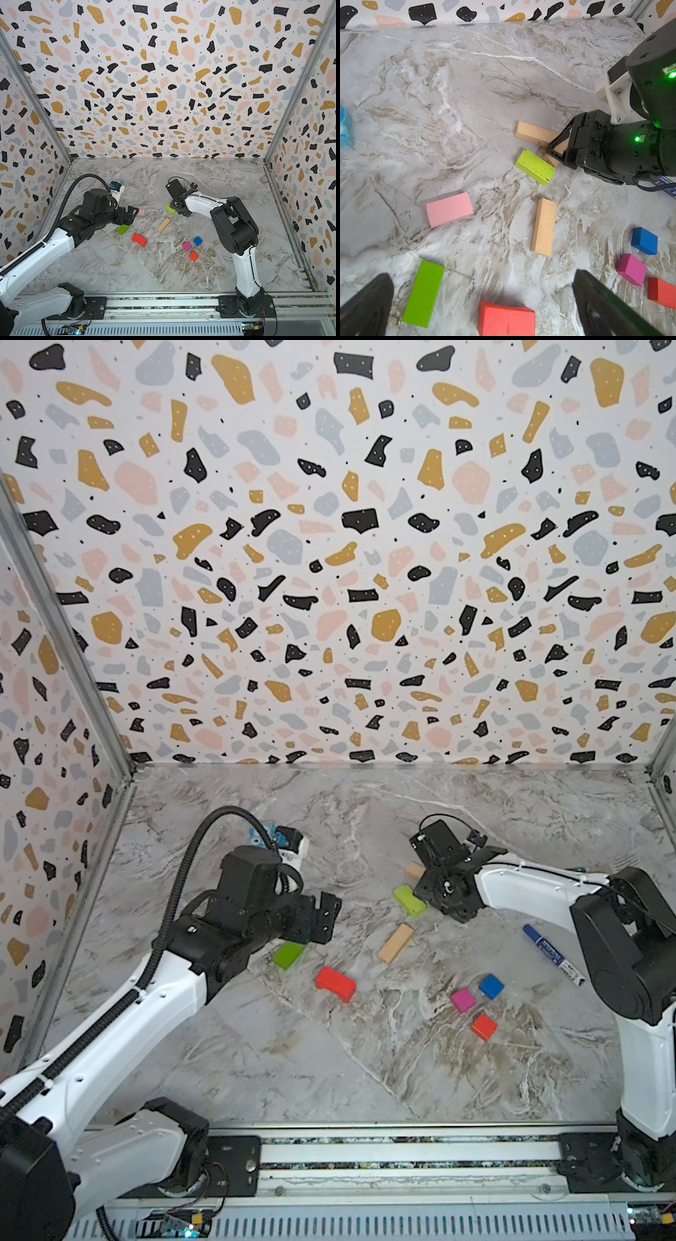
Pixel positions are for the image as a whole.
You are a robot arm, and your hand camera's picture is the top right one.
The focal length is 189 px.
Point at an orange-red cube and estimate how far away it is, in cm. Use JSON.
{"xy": [662, 292], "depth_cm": 27.1}
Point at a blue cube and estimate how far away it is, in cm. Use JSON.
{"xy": [644, 241], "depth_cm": 29.5}
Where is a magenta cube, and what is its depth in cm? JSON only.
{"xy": [632, 269], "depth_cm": 27.5}
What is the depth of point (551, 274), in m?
0.267
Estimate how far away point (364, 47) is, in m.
0.352
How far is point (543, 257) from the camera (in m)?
0.273
